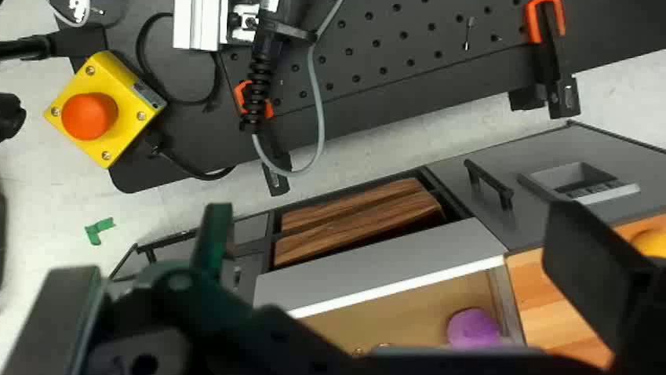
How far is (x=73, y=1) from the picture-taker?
0.582 meters

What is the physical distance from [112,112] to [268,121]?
0.166m

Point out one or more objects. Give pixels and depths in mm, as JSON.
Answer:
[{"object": "purple toy", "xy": [471, 328], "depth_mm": 850}]

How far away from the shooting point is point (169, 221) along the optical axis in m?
1.372

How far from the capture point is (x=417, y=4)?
604 mm

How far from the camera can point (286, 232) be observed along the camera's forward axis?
118.2 cm

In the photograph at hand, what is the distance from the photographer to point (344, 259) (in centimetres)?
93.4

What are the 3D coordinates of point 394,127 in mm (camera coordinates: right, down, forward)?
(143, -141, 1350)

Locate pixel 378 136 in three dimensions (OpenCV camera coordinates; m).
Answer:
(0.105, -0.119, 1.354)

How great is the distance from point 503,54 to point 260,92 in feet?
0.869

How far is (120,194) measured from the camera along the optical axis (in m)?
1.350

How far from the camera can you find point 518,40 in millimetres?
619

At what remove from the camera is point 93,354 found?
0.096 m

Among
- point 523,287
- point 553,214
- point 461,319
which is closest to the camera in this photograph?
point 553,214

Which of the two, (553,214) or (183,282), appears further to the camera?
(553,214)

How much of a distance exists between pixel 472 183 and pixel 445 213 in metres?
0.095

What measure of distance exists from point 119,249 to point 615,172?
3.534 feet

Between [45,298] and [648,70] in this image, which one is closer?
[45,298]
